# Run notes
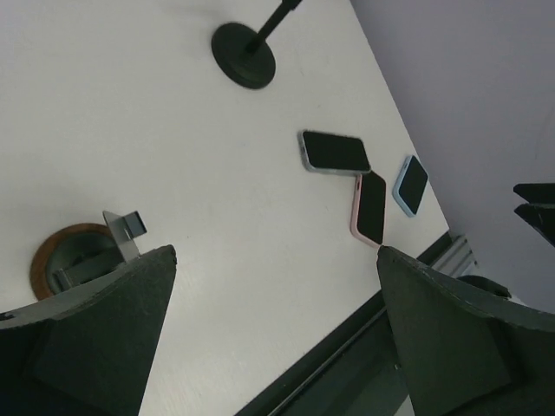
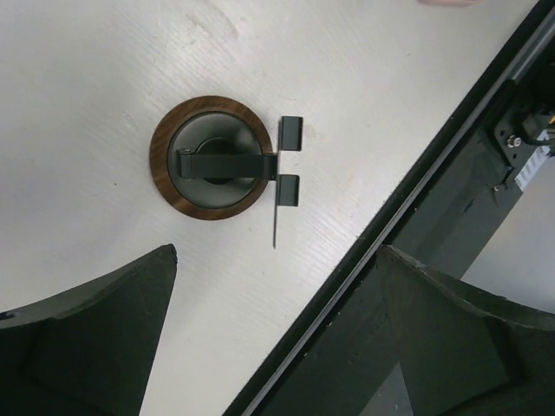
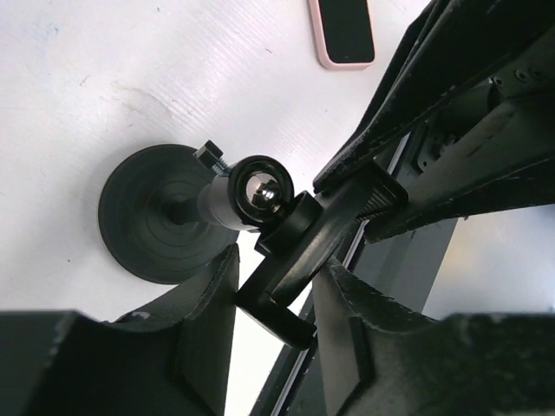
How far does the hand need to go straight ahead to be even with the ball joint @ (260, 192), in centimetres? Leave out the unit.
0.6
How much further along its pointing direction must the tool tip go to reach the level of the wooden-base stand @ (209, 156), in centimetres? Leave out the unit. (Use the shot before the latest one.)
9.4
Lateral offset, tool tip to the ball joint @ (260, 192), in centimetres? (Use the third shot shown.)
0.5 to the left
